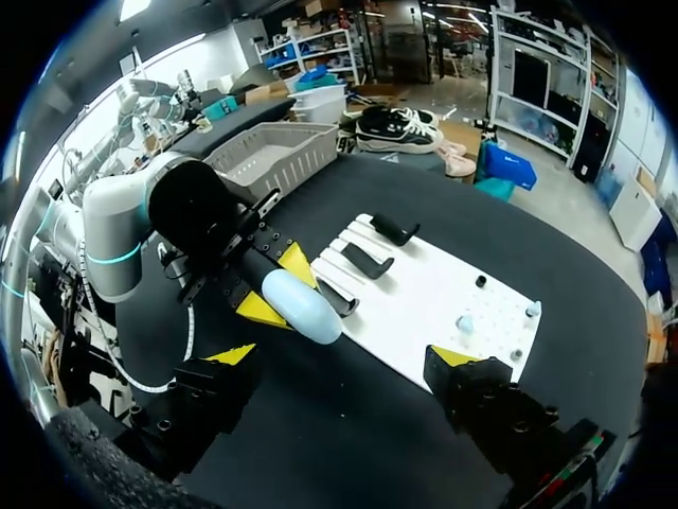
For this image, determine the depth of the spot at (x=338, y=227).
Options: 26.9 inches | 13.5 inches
13.5 inches
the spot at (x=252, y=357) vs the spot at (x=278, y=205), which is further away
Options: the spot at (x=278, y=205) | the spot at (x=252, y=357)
the spot at (x=278, y=205)
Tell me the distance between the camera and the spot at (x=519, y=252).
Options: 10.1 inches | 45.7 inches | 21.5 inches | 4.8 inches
10.1 inches
